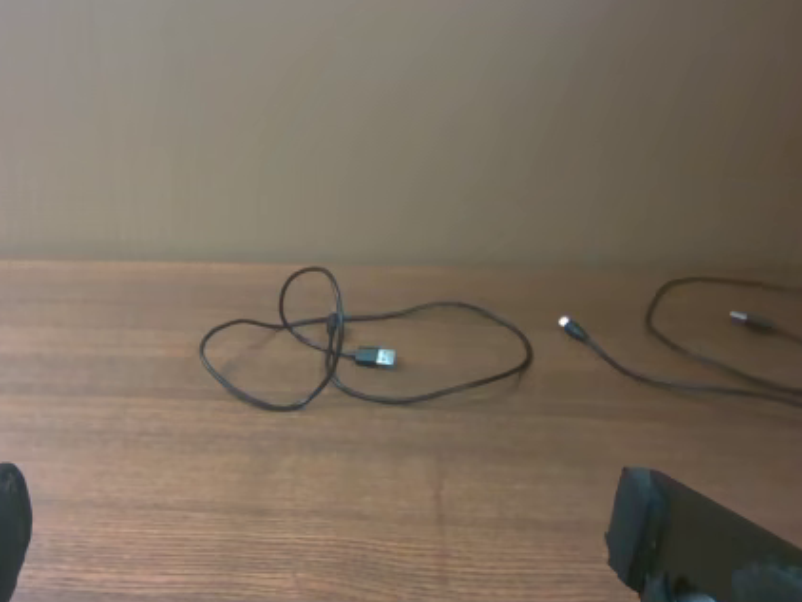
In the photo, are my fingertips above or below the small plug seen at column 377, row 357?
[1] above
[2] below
[2]
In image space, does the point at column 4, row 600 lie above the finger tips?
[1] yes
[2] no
[2]
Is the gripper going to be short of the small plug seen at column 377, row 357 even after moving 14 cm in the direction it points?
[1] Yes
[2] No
[1]
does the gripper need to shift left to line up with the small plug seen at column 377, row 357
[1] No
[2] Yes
[1]
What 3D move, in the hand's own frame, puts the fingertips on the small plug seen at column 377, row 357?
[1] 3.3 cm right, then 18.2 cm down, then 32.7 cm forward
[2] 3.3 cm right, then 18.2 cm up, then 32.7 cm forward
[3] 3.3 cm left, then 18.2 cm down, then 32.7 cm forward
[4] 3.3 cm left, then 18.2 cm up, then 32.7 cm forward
[1]
